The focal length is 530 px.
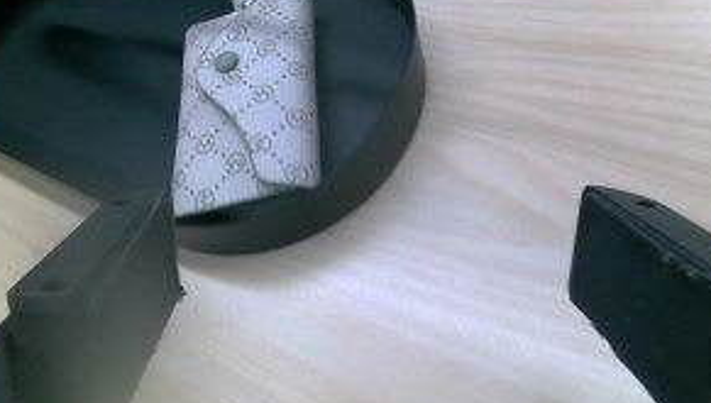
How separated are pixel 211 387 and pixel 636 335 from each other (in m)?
0.14

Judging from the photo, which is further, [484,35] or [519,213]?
[484,35]

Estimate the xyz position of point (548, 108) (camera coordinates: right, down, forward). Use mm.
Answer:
(72, -35, 201)

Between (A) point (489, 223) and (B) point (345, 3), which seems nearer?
(A) point (489, 223)

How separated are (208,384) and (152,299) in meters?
0.11

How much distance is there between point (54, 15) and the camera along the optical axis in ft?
1.03

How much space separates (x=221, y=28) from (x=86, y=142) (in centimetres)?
9.4

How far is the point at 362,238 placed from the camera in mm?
197

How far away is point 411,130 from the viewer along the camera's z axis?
0.21 meters

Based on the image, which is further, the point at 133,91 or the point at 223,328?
the point at 133,91

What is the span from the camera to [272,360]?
0.607 feet

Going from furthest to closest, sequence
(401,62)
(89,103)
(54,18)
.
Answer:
(54,18) > (89,103) > (401,62)

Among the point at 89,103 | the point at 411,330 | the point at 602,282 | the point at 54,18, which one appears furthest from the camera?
the point at 54,18

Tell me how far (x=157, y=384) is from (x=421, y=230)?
11.1 cm

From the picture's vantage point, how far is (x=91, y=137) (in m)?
0.26

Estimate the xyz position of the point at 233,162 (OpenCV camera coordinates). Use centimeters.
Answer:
(-4.6, -1.5, 19.8)

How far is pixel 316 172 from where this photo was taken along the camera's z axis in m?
0.20

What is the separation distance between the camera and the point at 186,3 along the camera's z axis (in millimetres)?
284

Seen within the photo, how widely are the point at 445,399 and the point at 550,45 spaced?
0.464 feet

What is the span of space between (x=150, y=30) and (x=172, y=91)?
0.172ft

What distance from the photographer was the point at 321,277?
194 mm

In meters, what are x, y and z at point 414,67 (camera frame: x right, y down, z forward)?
(0.021, -0.049, 0.194)

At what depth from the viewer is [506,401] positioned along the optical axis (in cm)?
16.2
